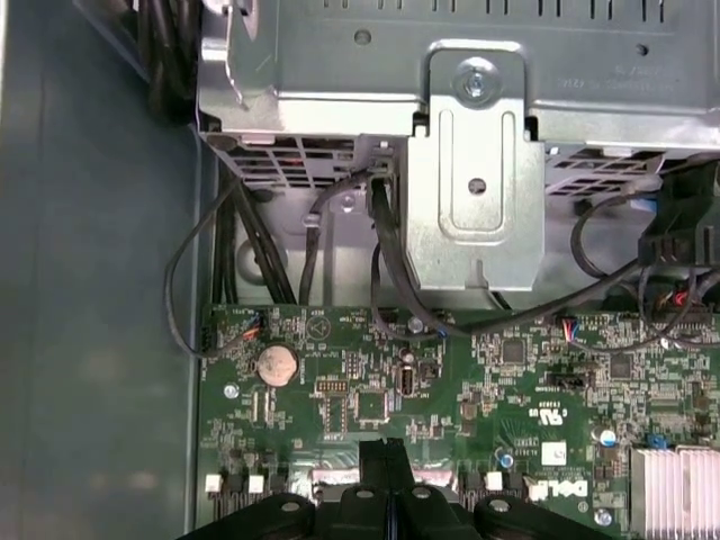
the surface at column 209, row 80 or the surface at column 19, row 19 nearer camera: the surface at column 19, row 19
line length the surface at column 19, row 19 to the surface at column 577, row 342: 24cm
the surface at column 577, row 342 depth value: 22cm
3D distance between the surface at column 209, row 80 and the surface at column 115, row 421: 12cm
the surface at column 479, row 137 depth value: 15cm
